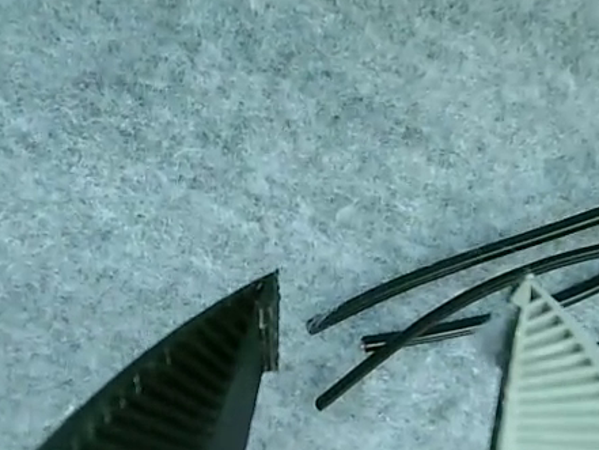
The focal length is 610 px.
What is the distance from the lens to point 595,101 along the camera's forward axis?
0.159m

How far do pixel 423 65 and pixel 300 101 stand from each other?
32 mm

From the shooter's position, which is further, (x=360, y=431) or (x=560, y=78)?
(x=360, y=431)

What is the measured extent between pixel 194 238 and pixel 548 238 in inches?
3.68

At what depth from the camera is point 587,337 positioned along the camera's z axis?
10.5cm

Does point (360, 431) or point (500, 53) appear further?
point (360, 431)

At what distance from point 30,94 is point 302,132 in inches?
2.69

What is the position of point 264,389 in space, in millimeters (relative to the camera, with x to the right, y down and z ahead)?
(-10, 47, 177)

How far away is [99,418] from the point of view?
0.288 feet

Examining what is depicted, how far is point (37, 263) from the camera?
0.541 feet

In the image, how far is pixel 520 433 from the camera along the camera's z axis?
0.279 ft

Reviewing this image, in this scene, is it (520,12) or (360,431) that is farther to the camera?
(360,431)

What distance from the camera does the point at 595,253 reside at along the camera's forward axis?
16.3cm

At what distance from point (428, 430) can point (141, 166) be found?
0.368 feet

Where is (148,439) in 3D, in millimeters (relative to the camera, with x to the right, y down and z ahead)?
(-21, 30, 87)

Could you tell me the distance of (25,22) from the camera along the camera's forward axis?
148 mm

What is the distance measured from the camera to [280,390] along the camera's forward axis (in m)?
0.177

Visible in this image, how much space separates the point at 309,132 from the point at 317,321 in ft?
0.172

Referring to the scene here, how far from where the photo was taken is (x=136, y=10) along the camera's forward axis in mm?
148

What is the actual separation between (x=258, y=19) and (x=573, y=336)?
10.0 centimetres

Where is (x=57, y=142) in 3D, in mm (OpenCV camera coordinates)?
(-61, -21, 156)
